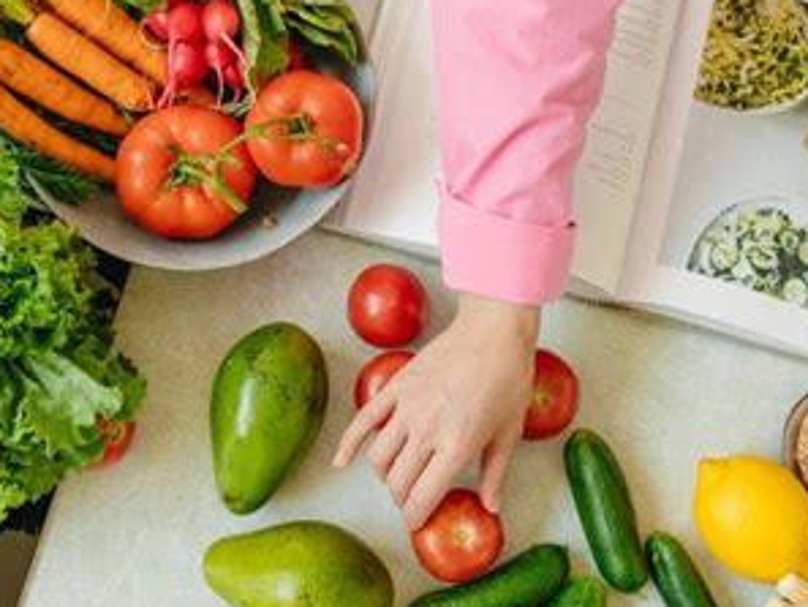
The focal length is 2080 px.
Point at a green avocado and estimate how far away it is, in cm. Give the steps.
Position in the image: (265, 412)
Endpoints: (235, 513), (292, 325)
Apparent size = √((292 − 235)² + (513 − 325)²) = 196 px
True size ≈ 12.3 cm
Depth = focal length × true size ÷ apparent size = 2080 × 12.3 ÷ 196 = 130.5 cm
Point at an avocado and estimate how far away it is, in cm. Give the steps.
Position in the image: (303, 583)
Endpoints: (205, 559), (390, 605)
Apparent size = √((390 − 205)² + (605 − 559)²) = 191 px
True size ≈ 11.7 cm
Depth = focal length × true size ÷ apparent size = 2080 × 11.7 ÷ 191 = 127.4 cm
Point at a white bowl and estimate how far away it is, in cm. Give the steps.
Position in the image: (251, 227)
Endpoints: (123, 259), (371, 110)
Apparent size = √((371 − 123)² + (259 − 110)²) = 289 px
True size ≈ 18.6 cm
Depth = focal length × true size ÷ apparent size = 2080 × 18.6 ÷ 289 = 133.9 cm
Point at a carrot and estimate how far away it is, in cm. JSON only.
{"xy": [28, 123], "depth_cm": 131.6}
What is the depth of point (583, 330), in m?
1.407
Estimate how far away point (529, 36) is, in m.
1.277
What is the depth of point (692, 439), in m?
1.392
